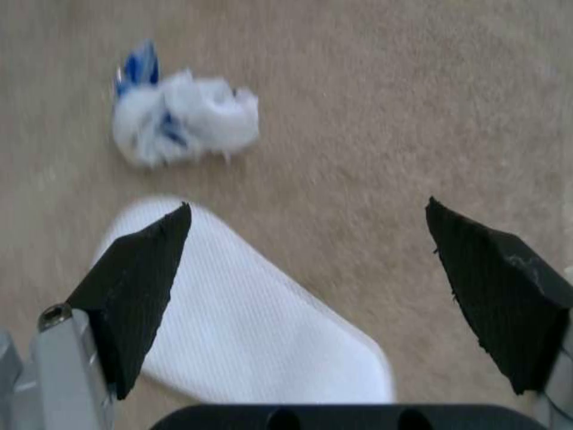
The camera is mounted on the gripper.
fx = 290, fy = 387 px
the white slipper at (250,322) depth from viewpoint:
255 mm
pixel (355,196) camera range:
327 mm
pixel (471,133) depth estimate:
392 mm
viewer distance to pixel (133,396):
227 mm
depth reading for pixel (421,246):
315 mm
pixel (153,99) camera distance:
279 mm
